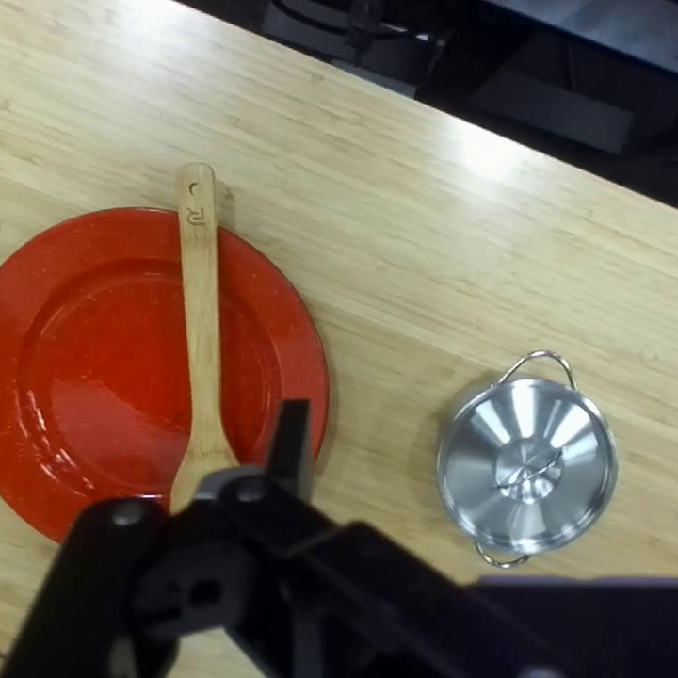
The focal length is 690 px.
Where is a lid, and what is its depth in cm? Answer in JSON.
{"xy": [528, 464], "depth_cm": 46.0}
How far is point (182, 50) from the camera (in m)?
0.464
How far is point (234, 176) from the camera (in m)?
0.480
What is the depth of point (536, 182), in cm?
48.4
